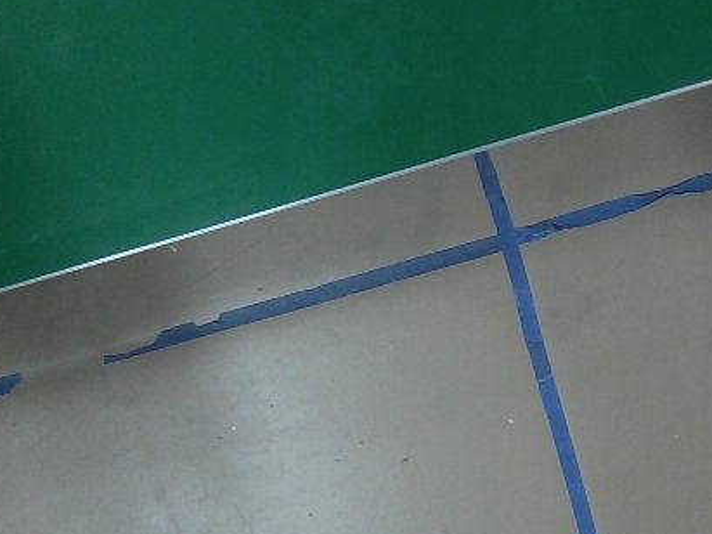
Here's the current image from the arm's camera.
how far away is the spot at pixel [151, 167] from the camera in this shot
Seen from the camera, the spot at pixel [151, 167] lies at a depth of 16.0 in.
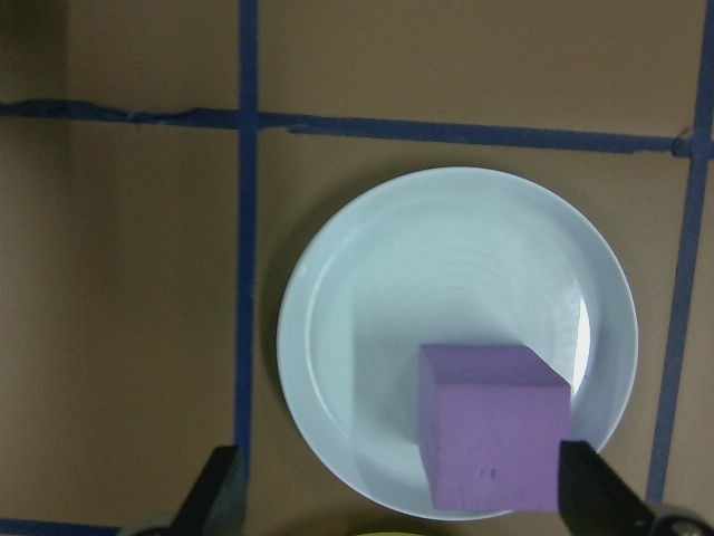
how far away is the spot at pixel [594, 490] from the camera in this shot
Seen from the camera, the spot at pixel [594, 490] lies at a depth of 4.8 in.
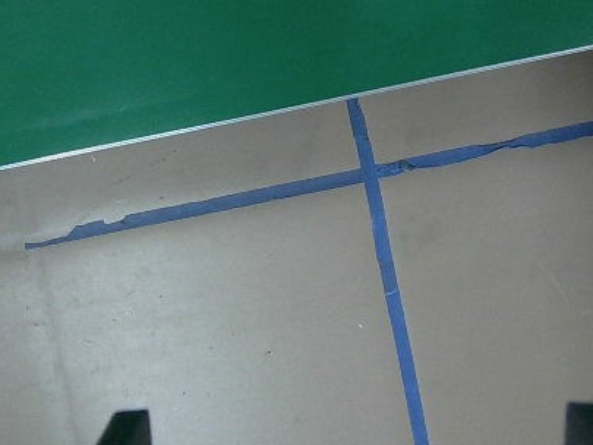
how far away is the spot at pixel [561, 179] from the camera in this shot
Seen from the camera, the spot at pixel [561, 179] lies at a depth of 18.5 in.
